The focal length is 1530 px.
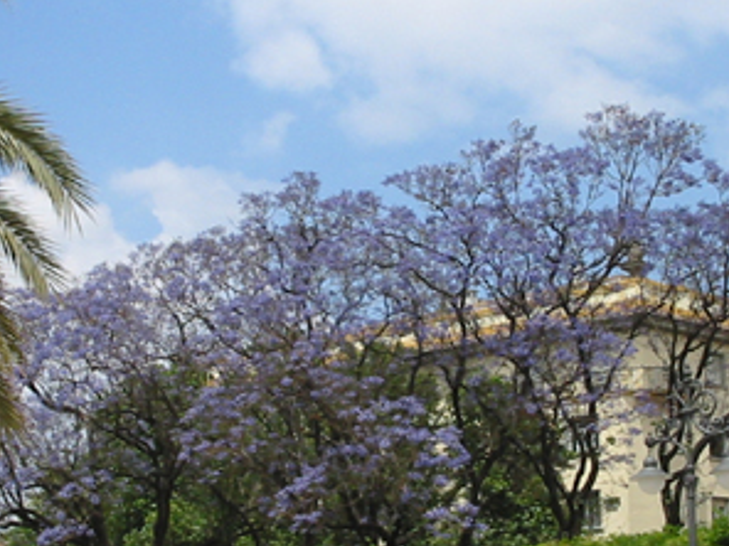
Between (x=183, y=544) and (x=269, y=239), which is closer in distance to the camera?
(x=269, y=239)

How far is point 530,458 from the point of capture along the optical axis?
1215 inches

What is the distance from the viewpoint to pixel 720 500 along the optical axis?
5058 cm

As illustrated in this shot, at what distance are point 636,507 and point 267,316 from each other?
75.3ft

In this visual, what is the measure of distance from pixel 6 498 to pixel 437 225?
1210cm

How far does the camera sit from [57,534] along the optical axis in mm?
33430

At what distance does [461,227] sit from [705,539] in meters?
10.7

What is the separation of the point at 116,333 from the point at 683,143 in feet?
41.2

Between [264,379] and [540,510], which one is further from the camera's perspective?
[540,510]

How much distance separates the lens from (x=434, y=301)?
104 feet

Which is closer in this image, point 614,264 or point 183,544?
point 614,264

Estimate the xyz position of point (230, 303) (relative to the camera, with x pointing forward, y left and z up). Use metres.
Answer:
(31.78, 2.78, -0.64)

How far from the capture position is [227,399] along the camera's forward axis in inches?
1221

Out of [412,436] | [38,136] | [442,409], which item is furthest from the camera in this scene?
[442,409]

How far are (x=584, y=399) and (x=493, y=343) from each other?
6.84 feet

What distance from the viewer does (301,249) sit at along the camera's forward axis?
32.1 m

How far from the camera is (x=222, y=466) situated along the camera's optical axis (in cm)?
3293

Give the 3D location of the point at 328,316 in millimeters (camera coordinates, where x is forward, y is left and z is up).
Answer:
(31969, 746, -902)

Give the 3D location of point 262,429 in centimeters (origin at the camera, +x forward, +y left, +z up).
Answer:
(3197, 214, -327)

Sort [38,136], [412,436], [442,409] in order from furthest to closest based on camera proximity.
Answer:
[442,409] → [412,436] → [38,136]

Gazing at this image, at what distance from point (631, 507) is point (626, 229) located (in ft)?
73.3

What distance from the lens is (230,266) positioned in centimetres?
3285

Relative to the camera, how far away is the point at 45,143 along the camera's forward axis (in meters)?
12.3
